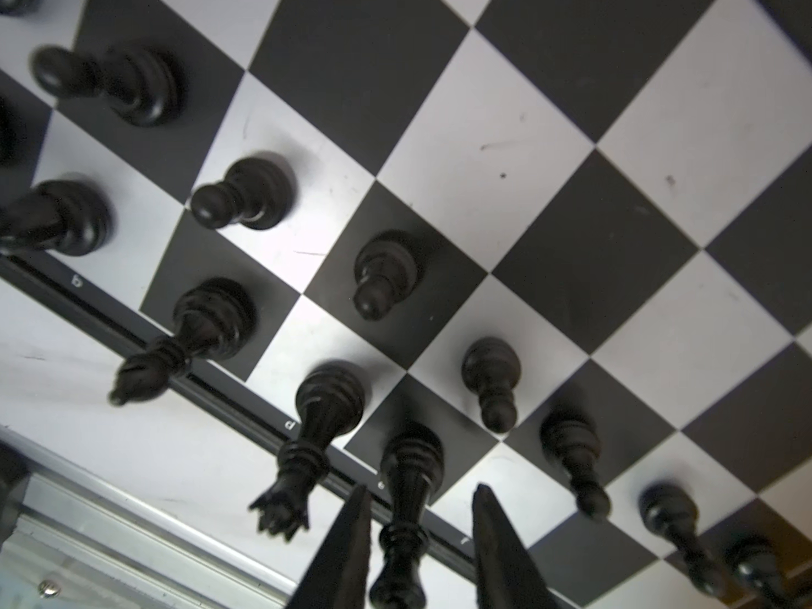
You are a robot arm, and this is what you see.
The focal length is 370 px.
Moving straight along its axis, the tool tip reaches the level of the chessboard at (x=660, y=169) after 2.4 cm.
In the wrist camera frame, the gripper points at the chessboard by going up.
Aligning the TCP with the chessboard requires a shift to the right.
